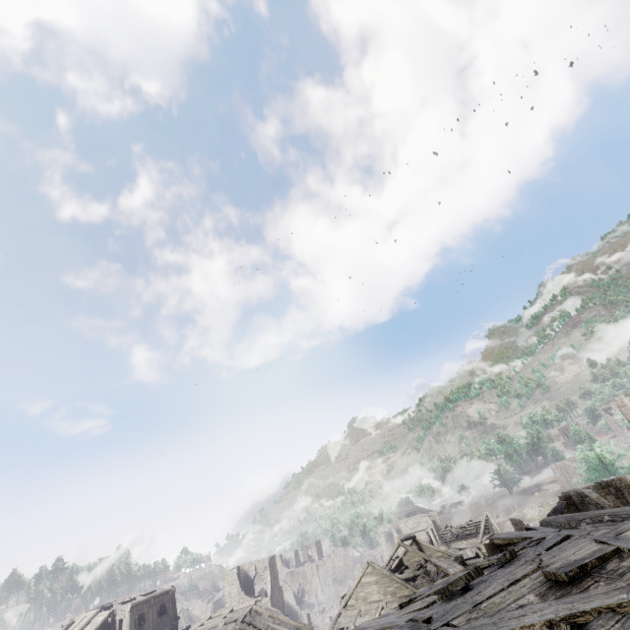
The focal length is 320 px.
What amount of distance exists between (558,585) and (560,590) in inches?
6.7

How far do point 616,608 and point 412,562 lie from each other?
47094 millimetres

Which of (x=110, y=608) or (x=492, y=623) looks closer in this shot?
(x=492, y=623)

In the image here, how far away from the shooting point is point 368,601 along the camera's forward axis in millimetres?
29266

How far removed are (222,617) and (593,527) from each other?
35570mm

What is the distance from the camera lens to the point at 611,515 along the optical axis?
25.1 ft

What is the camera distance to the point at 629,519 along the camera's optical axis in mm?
7316

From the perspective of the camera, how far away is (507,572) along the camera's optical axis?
5207 mm

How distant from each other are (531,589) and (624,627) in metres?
1.65

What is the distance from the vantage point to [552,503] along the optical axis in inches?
2709

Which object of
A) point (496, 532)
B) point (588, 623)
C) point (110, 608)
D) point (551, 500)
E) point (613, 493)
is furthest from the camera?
point (551, 500)

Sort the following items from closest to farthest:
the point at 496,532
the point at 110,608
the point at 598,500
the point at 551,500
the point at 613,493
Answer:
the point at 598,500 → the point at 613,493 → the point at 110,608 → the point at 496,532 → the point at 551,500

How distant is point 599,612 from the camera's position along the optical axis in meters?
3.41

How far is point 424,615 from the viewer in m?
4.87

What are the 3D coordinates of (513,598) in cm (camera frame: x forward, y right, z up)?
(443, 279, -400)

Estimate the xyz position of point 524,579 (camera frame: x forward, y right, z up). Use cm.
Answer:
(491, 326, -412)

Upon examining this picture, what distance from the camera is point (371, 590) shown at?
1159 inches

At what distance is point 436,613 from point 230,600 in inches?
2043

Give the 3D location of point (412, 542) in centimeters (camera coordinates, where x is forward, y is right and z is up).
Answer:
(4075, 1267, -2948)

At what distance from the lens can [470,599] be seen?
4.71m

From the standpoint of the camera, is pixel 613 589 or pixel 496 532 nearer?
pixel 613 589

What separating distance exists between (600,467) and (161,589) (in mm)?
68389
